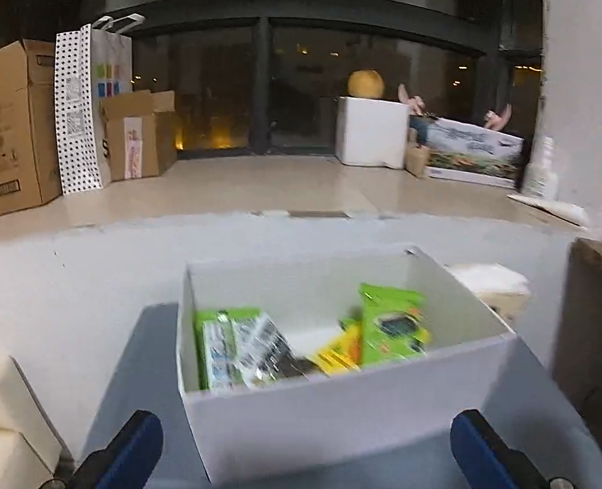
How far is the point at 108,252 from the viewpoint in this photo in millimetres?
497

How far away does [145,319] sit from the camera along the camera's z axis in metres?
0.47

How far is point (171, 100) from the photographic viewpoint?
0.90m

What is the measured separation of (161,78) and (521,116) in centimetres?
106.4

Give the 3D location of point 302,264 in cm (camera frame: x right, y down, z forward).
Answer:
(0.2, 2.4, 41.1)

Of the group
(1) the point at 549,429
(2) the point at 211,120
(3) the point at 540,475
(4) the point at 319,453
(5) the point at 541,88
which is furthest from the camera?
(2) the point at 211,120

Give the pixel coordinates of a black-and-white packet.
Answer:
(267, 344)

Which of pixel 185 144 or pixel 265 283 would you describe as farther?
pixel 185 144

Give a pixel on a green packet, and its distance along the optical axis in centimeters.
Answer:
(393,324), 37.0 centimeters

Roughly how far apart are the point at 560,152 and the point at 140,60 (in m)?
1.16

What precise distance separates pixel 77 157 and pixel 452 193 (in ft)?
2.71

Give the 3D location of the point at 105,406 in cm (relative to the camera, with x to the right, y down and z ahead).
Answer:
(-22.2, 17.0, 31.7)

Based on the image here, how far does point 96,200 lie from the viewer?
2.029ft

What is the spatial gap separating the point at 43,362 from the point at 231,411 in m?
0.61

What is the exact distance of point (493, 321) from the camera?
0.961 feet

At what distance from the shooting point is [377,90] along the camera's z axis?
2.760 ft

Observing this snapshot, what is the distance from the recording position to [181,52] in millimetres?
879

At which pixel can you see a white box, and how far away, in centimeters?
(344, 424), 24.4 centimeters

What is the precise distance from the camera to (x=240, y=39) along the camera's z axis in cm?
88.3

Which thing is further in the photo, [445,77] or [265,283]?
[445,77]
